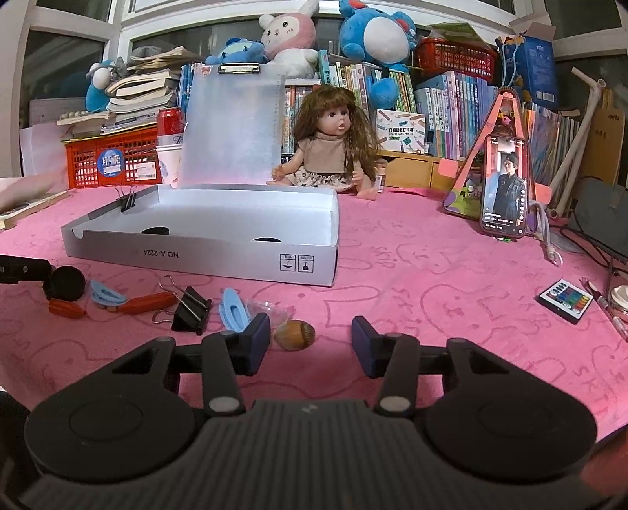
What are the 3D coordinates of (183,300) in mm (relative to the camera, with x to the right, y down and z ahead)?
(-83, 33, 179)

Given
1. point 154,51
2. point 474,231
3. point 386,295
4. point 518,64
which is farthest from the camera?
point 154,51

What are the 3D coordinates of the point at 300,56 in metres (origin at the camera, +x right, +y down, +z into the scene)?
(-0.023, -0.484, 0.618)

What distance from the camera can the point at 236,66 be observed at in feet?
1.865

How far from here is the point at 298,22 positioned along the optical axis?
0.595 m

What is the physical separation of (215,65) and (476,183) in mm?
616

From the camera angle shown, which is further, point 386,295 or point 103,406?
point 386,295

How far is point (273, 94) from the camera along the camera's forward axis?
0.592 meters

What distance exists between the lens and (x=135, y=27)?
26.24 inches

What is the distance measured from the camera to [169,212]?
39.8 cm

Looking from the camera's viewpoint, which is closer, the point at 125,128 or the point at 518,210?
the point at 518,210

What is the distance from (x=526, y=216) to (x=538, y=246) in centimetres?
6.1

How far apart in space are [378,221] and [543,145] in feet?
1.800

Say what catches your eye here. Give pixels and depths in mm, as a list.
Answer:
- black binder clip (126,202): 357 mm
- shallow white cardboard box (204,255): 232 mm
- pink rabbit-print tabletop (432,283): 249 mm
- brown nut (294,334): 164 mm

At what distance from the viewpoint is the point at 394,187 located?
2.118 feet

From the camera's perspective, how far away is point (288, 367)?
0.154 meters

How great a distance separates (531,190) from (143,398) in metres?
0.529

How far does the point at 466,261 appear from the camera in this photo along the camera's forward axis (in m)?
0.299
